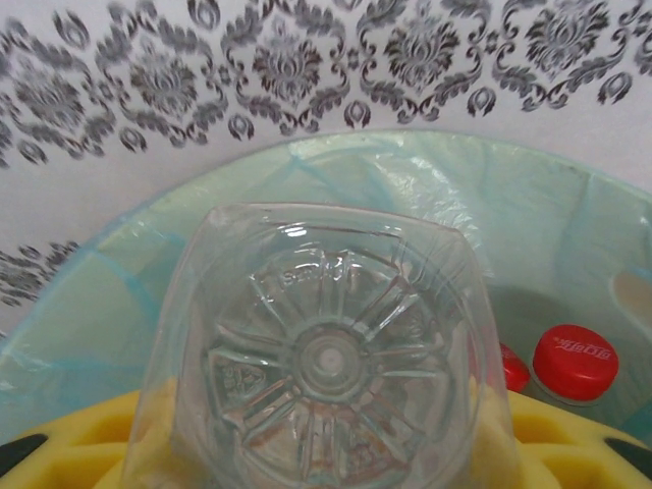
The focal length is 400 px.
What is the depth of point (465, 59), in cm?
17.7
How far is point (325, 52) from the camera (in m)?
0.18
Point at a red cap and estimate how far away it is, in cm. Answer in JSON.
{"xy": [576, 362], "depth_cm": 16.6}
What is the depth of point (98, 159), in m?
0.22
